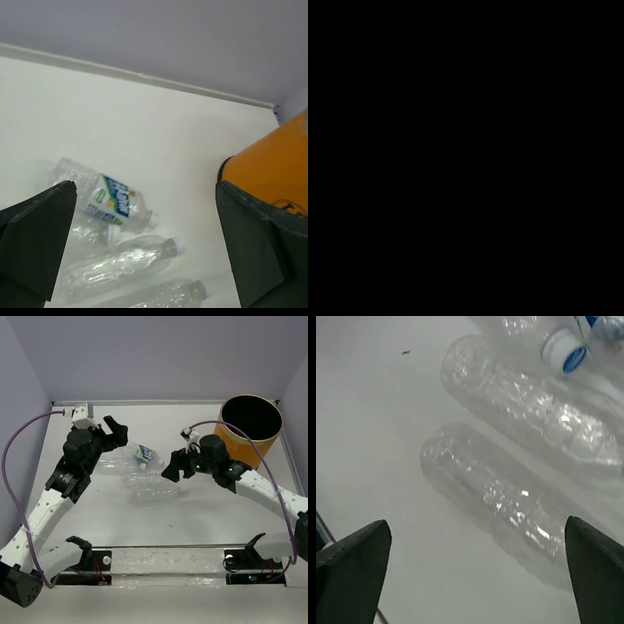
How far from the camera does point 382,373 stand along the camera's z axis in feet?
1.451

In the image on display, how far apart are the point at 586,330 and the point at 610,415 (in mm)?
64

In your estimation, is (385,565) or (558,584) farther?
(558,584)

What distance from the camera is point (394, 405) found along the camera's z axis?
0.423 m

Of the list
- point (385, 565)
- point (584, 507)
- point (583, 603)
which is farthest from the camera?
point (584, 507)

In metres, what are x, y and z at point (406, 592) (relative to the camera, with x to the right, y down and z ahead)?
(-0.065, 0.127, 0.373)

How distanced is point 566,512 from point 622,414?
3.55 inches

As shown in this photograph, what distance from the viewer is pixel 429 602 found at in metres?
0.357

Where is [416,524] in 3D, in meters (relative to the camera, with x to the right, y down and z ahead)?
(-0.055, 0.057, 0.381)

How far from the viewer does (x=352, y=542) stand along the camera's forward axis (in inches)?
4.59

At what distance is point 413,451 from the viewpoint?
39.8 centimetres

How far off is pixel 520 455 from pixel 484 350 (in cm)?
9.6

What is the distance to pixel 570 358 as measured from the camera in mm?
279

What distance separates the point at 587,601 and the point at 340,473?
39.4cm

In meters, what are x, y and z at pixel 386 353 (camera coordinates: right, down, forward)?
(-0.100, -0.140, 0.444)

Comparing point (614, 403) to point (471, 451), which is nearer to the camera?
point (614, 403)

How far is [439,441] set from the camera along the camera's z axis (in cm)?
31.1

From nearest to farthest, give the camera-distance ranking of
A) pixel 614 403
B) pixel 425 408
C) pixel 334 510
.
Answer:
pixel 614 403 → pixel 425 408 → pixel 334 510

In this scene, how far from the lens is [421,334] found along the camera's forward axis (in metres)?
0.419

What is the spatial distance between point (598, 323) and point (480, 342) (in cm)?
10.2

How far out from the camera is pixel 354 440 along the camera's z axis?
451mm

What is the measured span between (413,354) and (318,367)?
17.2cm

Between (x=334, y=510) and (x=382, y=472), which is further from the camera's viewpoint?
(x=334, y=510)
